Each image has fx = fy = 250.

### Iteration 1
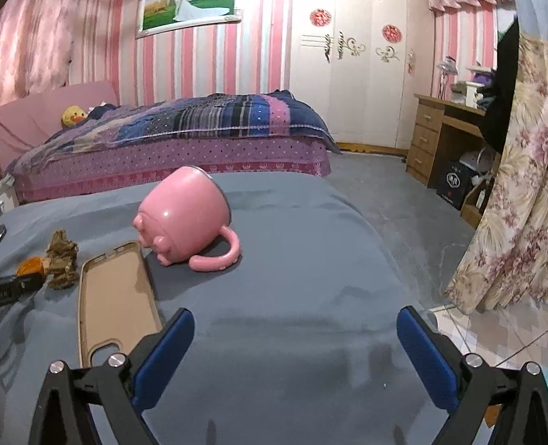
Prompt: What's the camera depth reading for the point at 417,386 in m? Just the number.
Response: 0.1

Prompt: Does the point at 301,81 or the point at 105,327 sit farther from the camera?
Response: point at 301,81

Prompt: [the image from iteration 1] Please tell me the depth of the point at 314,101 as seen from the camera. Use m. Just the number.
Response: 2.2


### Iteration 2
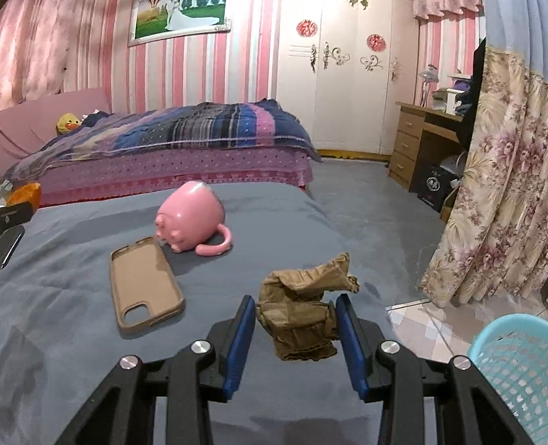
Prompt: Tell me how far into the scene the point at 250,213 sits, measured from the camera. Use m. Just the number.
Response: 0.4


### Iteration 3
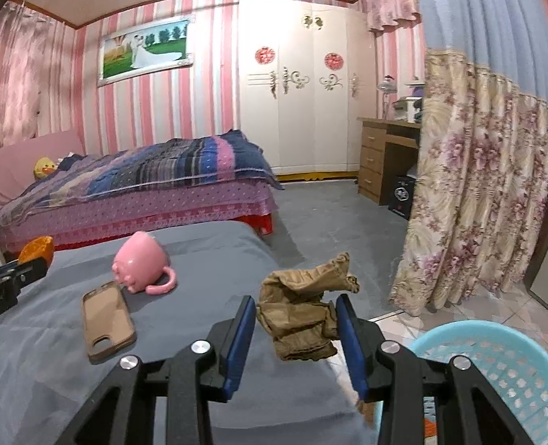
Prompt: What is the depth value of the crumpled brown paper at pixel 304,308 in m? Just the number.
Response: 0.1


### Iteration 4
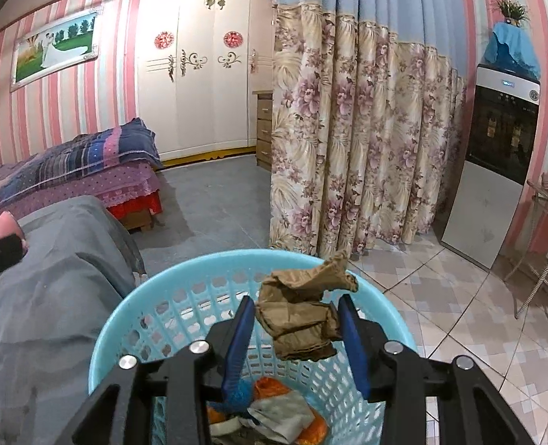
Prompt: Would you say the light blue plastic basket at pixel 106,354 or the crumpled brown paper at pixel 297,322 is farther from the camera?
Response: light blue plastic basket

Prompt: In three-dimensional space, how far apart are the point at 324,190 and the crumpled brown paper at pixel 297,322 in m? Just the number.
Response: 0.7

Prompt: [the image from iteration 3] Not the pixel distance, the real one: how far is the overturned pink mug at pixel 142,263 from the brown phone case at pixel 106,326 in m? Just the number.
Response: 0.1

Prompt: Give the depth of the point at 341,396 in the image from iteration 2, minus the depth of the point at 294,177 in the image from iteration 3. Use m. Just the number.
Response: -2.6

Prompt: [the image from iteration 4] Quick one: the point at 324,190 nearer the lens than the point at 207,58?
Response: yes

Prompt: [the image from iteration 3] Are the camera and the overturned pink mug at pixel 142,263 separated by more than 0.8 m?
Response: no

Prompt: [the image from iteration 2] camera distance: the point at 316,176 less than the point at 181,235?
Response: no

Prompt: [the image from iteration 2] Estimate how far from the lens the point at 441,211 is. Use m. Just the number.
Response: 1.5

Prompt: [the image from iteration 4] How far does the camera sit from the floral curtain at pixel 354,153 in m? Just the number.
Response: 0.8

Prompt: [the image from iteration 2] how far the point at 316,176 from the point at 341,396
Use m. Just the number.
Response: 2.0

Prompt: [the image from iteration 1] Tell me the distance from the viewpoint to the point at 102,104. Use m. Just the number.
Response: 2.1

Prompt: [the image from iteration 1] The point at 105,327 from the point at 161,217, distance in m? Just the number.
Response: 0.1

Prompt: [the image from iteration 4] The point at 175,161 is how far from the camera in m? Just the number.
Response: 2.5

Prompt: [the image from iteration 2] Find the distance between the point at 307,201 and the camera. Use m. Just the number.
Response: 0.4

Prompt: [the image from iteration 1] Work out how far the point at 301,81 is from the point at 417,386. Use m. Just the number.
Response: 2.5

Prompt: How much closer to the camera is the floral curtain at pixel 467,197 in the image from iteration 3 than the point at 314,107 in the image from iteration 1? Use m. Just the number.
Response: 1.6

